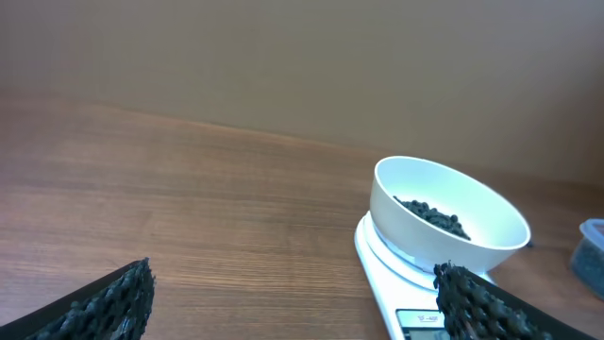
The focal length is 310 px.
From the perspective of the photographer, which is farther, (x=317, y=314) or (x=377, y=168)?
(x=377, y=168)

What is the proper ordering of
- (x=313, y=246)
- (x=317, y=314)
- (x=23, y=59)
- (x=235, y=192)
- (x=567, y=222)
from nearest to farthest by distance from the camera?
(x=317, y=314)
(x=313, y=246)
(x=235, y=192)
(x=23, y=59)
(x=567, y=222)

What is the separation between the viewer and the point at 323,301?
0.298m

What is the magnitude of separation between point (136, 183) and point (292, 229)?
20.6 cm

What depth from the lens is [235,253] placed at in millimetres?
325

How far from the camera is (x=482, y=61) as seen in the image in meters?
0.608

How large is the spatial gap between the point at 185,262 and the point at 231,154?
24.0 centimetres

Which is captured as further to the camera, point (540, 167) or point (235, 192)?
point (540, 167)

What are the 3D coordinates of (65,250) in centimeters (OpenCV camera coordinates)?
(-21.9, 7.4, 27.9)

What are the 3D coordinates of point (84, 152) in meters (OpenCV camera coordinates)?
(-0.299, -0.025, 0.415)

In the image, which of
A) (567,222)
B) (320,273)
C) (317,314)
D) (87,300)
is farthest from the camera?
(567,222)

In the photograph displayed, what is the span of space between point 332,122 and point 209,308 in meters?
0.451

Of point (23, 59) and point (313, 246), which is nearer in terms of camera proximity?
point (313, 246)

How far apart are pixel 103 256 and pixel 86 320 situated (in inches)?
10.30

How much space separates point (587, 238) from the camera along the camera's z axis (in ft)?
1.368

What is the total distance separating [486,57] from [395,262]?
0.509 meters

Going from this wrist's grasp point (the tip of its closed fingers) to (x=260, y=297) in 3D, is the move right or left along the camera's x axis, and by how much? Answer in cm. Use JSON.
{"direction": "left", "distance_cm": 3.9}

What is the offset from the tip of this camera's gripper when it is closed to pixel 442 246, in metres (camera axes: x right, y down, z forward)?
(0.124, 0.034, 0.176)

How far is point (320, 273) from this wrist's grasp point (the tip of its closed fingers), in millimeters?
247

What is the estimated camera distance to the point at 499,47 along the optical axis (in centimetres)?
59.8

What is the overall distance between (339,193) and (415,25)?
34.4 cm

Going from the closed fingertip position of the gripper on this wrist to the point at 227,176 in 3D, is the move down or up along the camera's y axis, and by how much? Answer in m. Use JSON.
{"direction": "up", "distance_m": 0.026}

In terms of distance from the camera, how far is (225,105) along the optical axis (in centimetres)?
58.5

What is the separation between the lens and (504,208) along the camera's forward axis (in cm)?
35.0

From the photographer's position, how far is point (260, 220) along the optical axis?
0.381m

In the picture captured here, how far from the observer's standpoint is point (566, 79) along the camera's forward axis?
2.142ft

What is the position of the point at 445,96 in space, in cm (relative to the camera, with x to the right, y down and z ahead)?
(29.8, -15.4, 63.6)
